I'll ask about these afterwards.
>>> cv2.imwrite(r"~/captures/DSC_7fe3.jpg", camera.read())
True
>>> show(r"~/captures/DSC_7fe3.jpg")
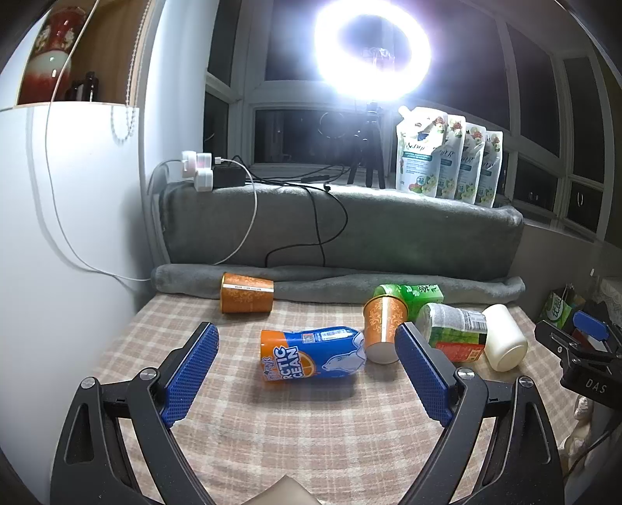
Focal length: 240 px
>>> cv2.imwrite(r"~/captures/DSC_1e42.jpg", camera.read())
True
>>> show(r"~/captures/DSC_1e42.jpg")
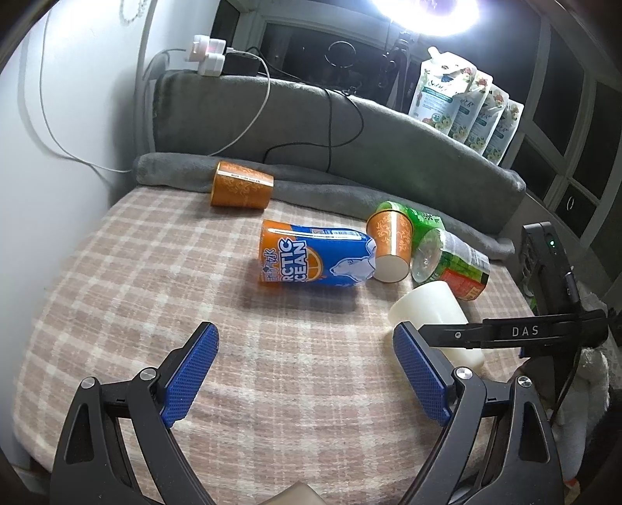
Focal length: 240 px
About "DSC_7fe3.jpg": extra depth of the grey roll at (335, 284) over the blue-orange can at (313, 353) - 16.9 cm.
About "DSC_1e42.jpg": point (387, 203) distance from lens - 34.9 cm.
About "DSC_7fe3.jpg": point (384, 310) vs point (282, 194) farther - Point (282, 194).
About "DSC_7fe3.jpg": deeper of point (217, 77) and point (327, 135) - Point (327, 135).
